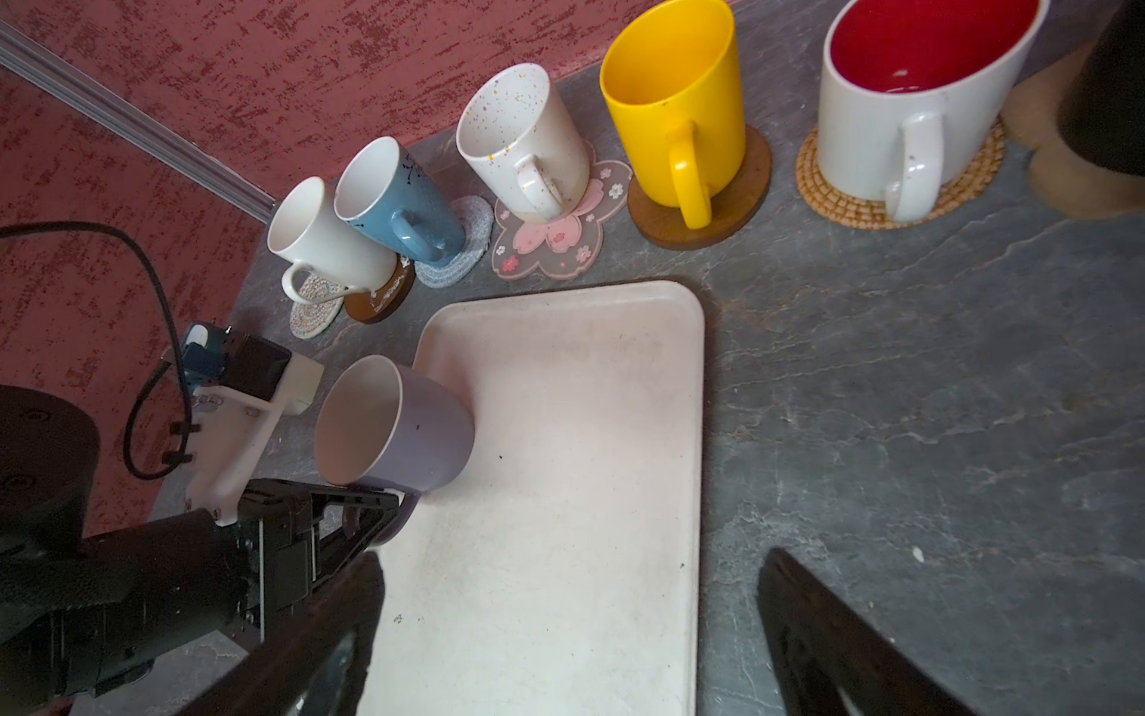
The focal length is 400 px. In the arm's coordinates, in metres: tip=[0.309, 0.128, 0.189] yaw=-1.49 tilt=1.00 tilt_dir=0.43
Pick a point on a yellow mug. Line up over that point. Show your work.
Yellow mug: at (670, 70)
Going straight down, the gripper lands at: (708, 568)
Error right in the image ~ 0.030 m (as if seen from straight overhead; perspective puts the point's pixel left of the landing spot)
Error up in the image ~ 0.289 m
Image right, in the arm's axes = (cos(yaw), sin(yaw)) = (cos(-1.49), sin(-1.49)) = (0.081, -0.997)
Image up, in the arm's axes = (-sin(yaw), cos(yaw)) = (0.997, 0.081)
Move = error right * image right + error up * image up = 0.030 * (0.081, -0.997) + 0.289 * (0.997, 0.081) = (0.291, -0.007) m
Target = tip + move = (0.309, 0.128) + (0.291, -0.007) = (0.600, 0.121) m
Length of the move = sqrt(0.291**2 + (-0.007)**2) = 0.291 m
Lined up before moving (within 0.02 m)? 0.291 >= 0.02, so no
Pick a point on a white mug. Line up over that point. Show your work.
White mug: at (526, 150)
Going straight down, the gripper lands at: (708, 568)
Error right in the image ~ -0.078 m
Error up in the image ~ 0.263 m
Image right, in the arm's axes = (cos(yaw), sin(yaw)) = (cos(-1.49), sin(-1.49)) = (0.081, -0.997)
Image up, in the arm's axes = (-sin(yaw), cos(yaw)) = (0.997, 0.081)
Move = error right * image right + error up * image up = -0.078 * (0.081, -0.997) + 0.263 * (0.997, 0.081) = (0.256, 0.099) m
Target = tip + move = (0.309, 0.128) + (0.256, 0.099) = (0.565, 0.227) m
Length of the move = sqrt(0.256**2 + 0.099**2) = 0.274 m
Lined up before moving (within 0.02 m)? 0.274 >= 0.02, so no
